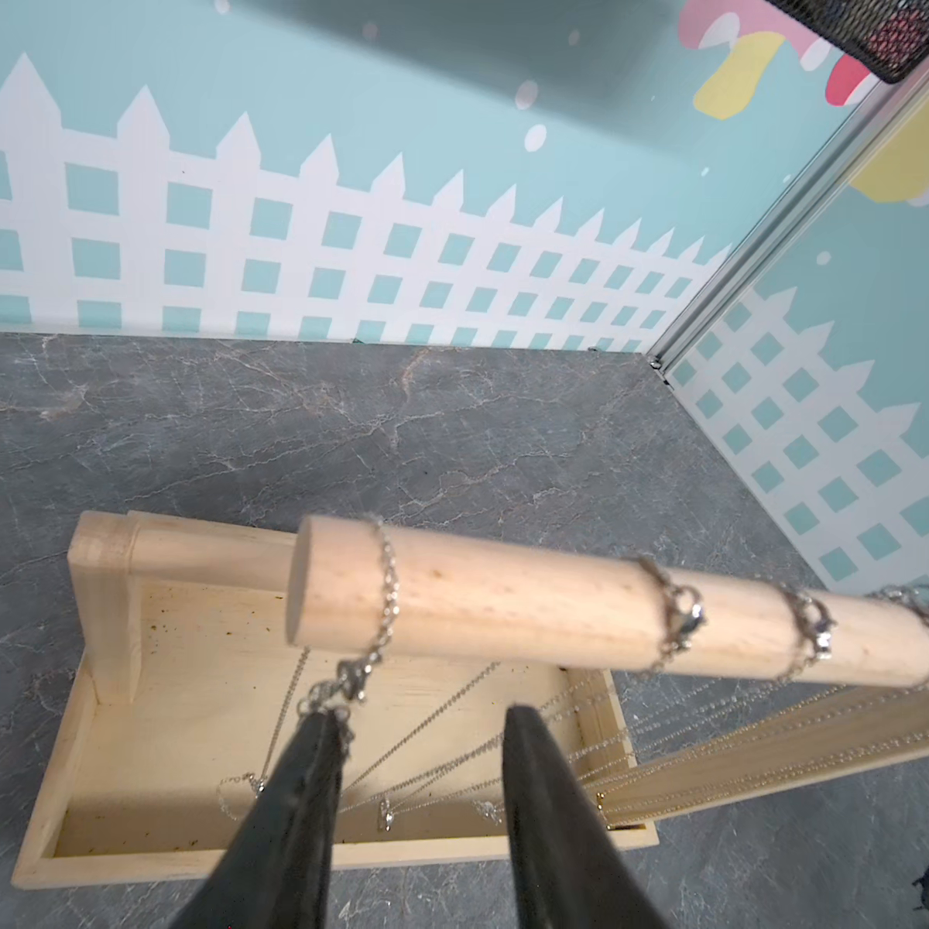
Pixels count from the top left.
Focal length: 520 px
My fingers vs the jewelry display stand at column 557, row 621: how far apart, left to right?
right by 2.2 centimetres
